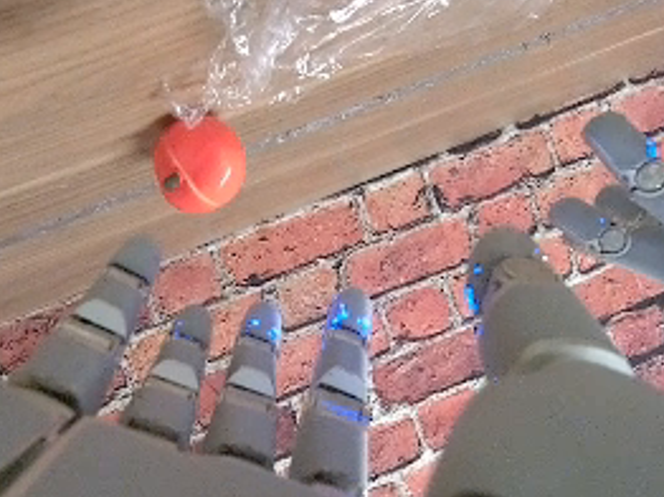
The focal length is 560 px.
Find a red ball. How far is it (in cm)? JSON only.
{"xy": [198, 161], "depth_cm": 34.3}
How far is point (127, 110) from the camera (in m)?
0.322
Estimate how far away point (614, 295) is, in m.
0.791
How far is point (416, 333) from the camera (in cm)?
74.5
